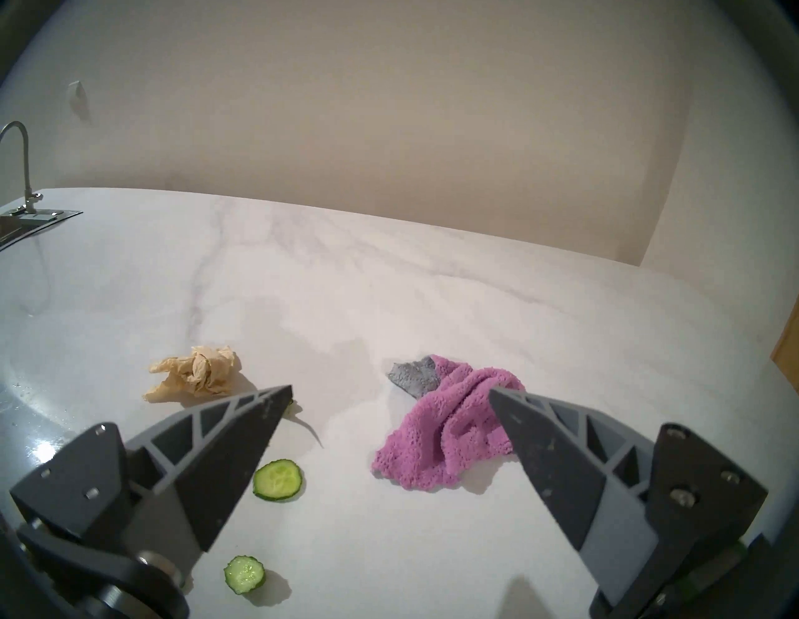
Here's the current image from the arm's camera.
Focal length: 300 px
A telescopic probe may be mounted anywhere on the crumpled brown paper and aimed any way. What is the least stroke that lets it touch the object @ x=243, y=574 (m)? 0.127 metres.
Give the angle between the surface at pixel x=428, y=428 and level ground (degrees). 42 deg.
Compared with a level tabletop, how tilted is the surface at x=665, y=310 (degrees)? 0 deg.
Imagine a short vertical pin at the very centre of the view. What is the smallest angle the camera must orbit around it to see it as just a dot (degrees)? 60 deg.
